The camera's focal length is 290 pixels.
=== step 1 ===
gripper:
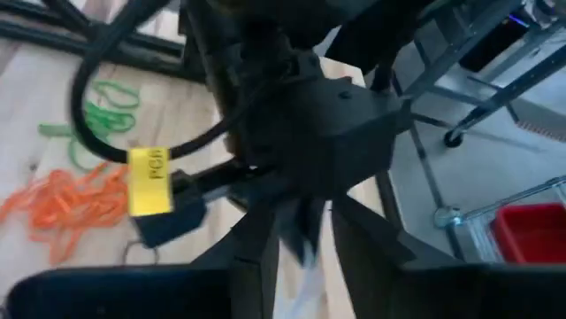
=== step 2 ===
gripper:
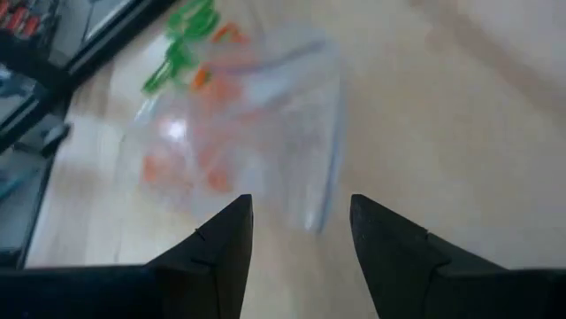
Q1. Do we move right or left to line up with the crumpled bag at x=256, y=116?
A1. Left

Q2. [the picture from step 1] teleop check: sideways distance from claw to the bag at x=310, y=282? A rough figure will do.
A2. Right 3cm

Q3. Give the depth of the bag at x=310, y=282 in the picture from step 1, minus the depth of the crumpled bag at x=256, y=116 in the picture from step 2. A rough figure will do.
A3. 21cm

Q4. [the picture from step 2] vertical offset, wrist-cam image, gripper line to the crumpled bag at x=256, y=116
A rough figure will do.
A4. Up 1cm

